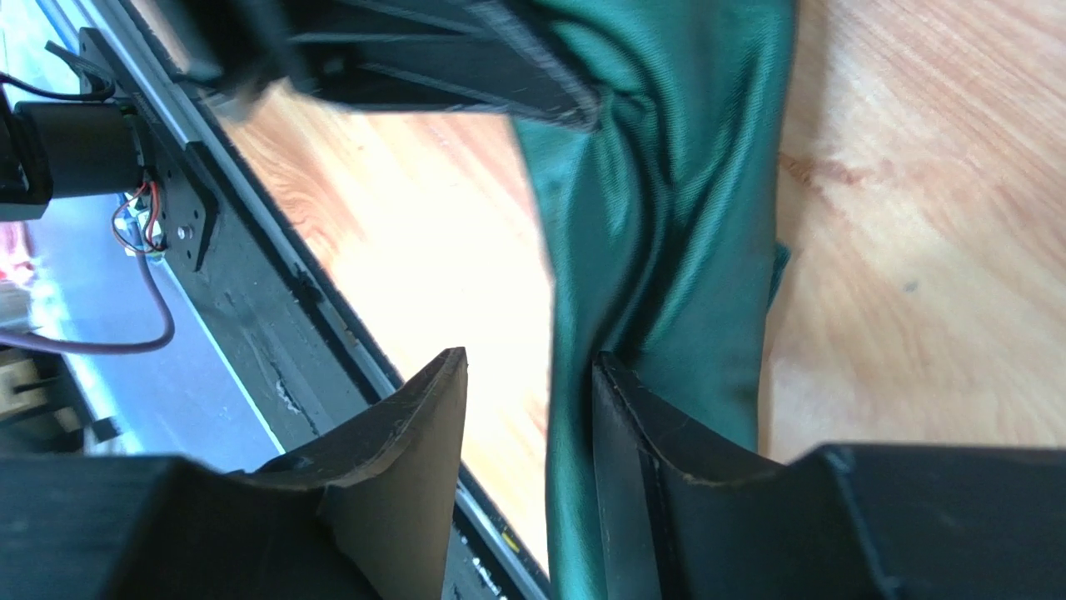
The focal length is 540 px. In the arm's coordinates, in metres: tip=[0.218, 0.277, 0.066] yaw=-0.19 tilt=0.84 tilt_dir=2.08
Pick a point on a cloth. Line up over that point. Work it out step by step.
Cloth: at (653, 186)
Where the gripper would land: (616, 311)
Gap right in the image ≈ 0.023 m
Gap up in the image ≈ 0.047 m
Image right, in the arm's axes = (cos(yaw), sin(yaw)) = (cos(-0.19), sin(-0.19)) = (0.982, -0.189)
Image up, in the arm's axes = (-sin(yaw), cos(yaw)) = (0.189, 0.982)
Move = gap right · image right + gap up · image up = 0.023 · (0.982, -0.189) + 0.047 · (0.189, 0.982) = (0.031, 0.042) m
Target = tip + move = (0.218, 0.277) + (0.031, 0.042) = (0.249, 0.319) m
Length of the move = √(0.031² + 0.042²) = 0.052 m
Lined up before moving (within 0.02 m)? 0.052 ≥ 0.02, so no
